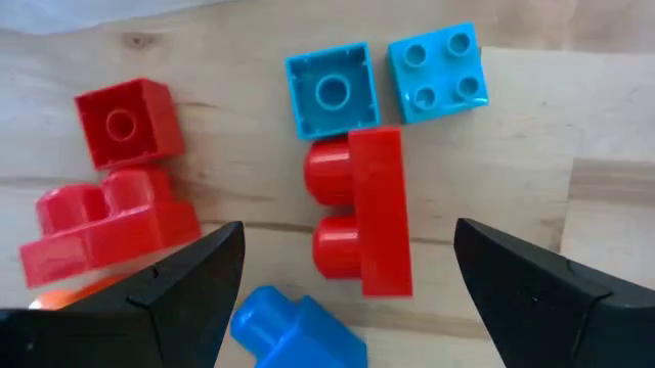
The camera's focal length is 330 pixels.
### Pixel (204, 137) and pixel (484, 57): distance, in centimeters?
13.0 centimeters.

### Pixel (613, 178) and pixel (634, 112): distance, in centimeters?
2.8 centimeters.

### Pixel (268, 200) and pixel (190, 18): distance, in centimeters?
9.1 centimeters.

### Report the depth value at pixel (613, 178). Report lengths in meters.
0.142 meters.

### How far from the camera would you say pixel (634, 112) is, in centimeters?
13.8 centimeters.

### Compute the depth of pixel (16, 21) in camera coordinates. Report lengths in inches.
6.3 inches.

